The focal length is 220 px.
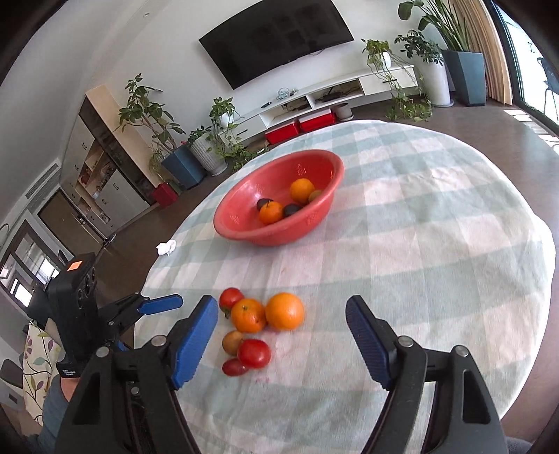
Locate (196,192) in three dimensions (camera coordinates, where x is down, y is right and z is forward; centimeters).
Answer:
(-60.2, -99.9, 236.6)

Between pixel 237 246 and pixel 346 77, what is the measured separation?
6.326 ft

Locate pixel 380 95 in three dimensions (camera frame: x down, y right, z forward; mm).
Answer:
(-1500, 1017, 1618)

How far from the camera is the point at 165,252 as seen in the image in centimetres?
42.6

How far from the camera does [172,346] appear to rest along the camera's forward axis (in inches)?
2.68

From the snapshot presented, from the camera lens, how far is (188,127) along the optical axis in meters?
2.201

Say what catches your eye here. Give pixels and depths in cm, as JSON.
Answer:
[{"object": "orange", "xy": [285, 311], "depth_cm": 18.3}]

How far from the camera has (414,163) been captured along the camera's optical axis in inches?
10.42

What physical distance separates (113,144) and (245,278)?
11.669ft

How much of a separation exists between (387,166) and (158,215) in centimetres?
305.3

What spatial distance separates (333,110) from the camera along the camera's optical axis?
68.31 inches

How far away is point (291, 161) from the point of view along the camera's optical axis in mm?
343

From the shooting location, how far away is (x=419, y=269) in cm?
16.9

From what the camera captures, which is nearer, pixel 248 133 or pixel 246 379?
pixel 246 379

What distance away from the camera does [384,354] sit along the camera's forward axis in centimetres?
6.7

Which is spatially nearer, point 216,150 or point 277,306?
point 277,306

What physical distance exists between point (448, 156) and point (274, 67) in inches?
82.81

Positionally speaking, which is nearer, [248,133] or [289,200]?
[289,200]
